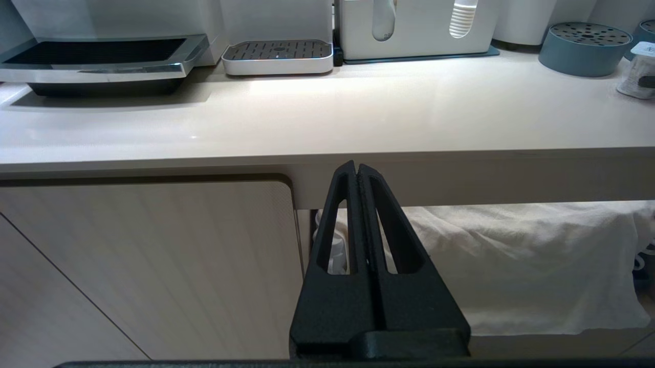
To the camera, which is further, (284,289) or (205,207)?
(284,289)

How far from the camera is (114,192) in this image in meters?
0.443

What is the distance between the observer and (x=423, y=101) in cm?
50.3

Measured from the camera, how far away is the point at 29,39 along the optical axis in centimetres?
57.4

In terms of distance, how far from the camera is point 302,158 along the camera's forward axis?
0.414m

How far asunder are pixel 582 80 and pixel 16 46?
3.041 feet

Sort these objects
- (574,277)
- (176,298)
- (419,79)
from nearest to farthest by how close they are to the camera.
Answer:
(419,79), (176,298), (574,277)

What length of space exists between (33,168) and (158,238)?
17.5 centimetres

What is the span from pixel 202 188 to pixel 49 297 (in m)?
0.452

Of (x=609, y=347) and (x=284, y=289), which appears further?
(x=609, y=347)

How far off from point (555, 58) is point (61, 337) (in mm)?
1124

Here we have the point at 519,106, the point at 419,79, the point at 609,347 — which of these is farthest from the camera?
the point at 609,347

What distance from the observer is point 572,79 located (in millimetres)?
551

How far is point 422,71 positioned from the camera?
58.1 cm

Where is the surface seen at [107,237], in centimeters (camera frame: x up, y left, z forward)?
(-7.5, 33.3, 50.7)

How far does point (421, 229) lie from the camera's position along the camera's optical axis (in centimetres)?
73.0

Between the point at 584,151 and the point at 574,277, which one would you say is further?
the point at 574,277

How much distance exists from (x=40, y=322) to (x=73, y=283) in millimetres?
183

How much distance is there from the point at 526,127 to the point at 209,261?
20.09 inches

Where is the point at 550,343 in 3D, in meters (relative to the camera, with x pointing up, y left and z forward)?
(-0.368, -0.527, 0.792)

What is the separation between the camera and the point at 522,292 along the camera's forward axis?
30.00 inches

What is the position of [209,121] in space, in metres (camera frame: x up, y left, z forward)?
(0.095, 0.167, 0.476)

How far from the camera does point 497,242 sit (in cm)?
72.8
